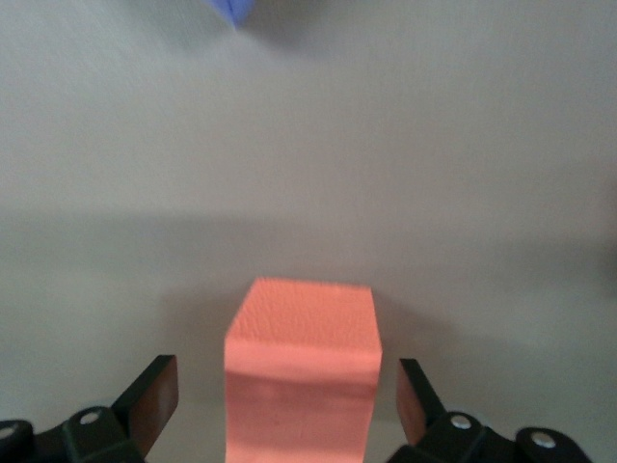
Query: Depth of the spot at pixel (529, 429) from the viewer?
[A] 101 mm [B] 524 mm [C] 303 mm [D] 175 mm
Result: A
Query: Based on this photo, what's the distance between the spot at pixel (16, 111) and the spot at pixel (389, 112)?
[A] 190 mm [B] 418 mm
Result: A
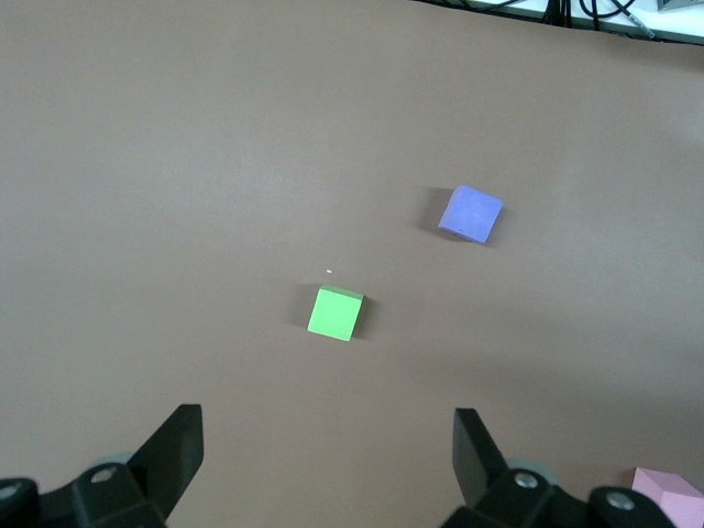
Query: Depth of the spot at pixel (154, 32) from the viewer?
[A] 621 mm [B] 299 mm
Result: A
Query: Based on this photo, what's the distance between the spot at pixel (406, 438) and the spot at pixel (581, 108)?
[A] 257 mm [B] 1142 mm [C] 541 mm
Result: C
